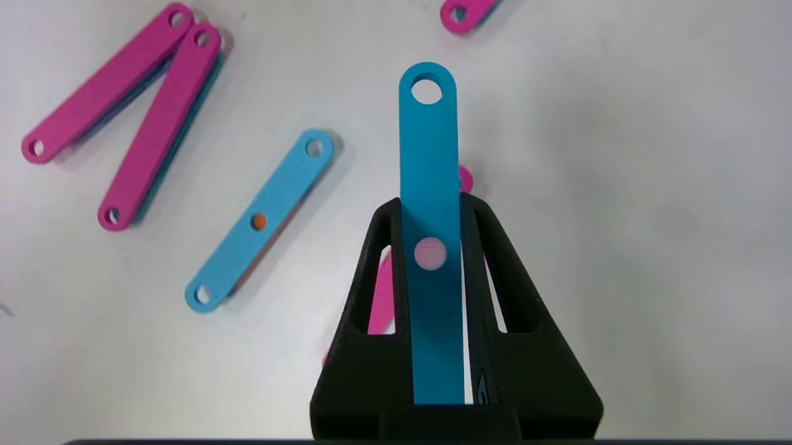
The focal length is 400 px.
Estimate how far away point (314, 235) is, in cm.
22.3
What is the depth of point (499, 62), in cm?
21.3
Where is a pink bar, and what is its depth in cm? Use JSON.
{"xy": [146, 50], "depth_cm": 22.4}
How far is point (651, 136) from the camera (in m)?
0.20
